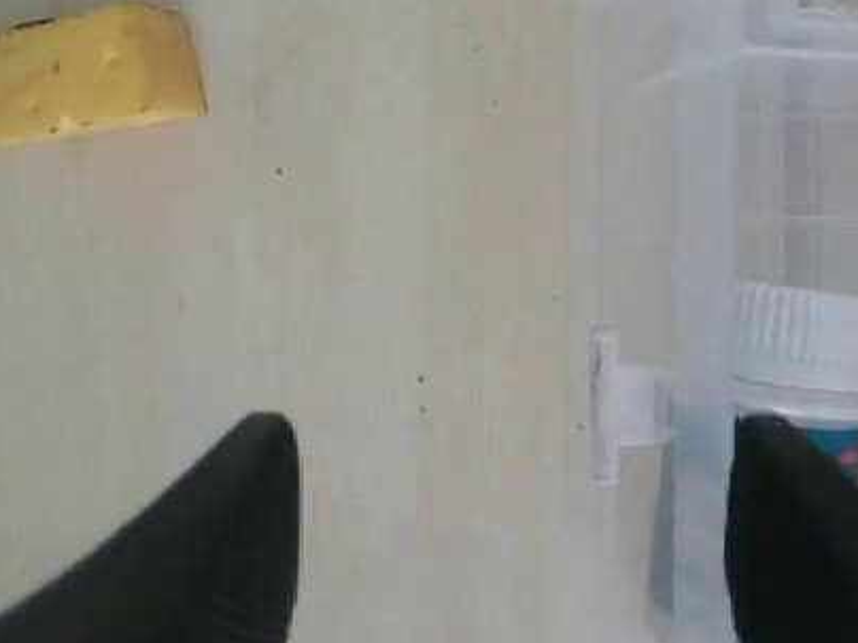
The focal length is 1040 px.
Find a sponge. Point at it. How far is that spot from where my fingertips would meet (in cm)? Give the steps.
Where the fingertips would meet: pixel (527, 485), depth ≈ 12.0 cm
Sponge: pixel (113, 66), depth ≈ 30.5 cm
Forward = object depth - fingertip depth = 30.5 - 12.0 = 18.5 cm
Right of the fingertips ≈ -12.1 cm
Down from the fingertips ≈ -7.3 cm
Total distance = sqrt(forward^2 + right^2 + down^2) = sqrt(18.5^2 + (-12.1)^2 + (-7.3)^2) = 23.3 cm
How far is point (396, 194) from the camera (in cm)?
36.9
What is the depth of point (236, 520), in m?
0.092
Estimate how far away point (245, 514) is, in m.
0.094
